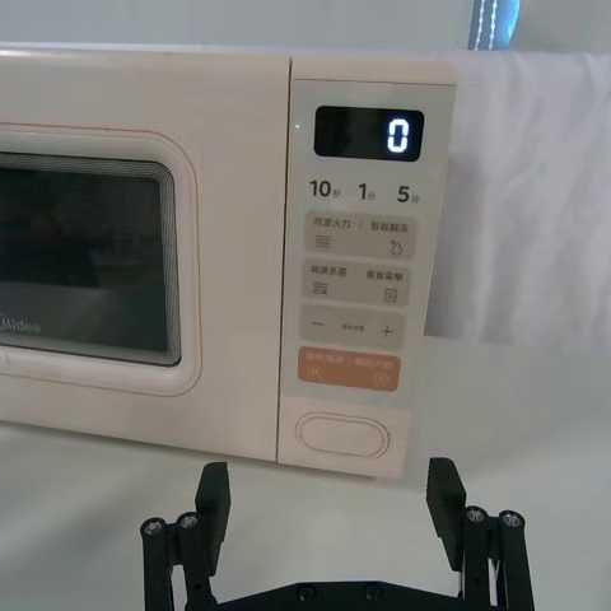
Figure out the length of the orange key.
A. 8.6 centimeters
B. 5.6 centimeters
B
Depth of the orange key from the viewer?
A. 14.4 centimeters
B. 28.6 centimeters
B
